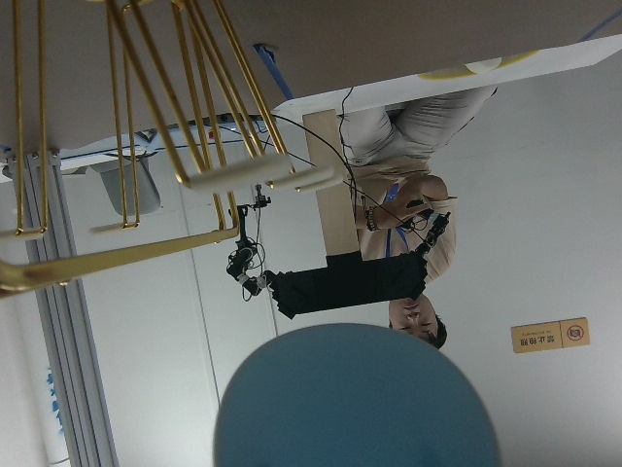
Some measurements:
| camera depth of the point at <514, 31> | 20.4 inches. |
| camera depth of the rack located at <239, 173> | 4.6 inches. |
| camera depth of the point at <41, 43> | 12.4 inches. |
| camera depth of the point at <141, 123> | 25.0 inches. |
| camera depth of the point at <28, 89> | 17.1 inches. |
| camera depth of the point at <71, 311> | 26.9 inches. |
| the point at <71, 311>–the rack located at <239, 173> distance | 26.6 inches. |
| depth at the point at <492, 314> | 97.8 inches. |
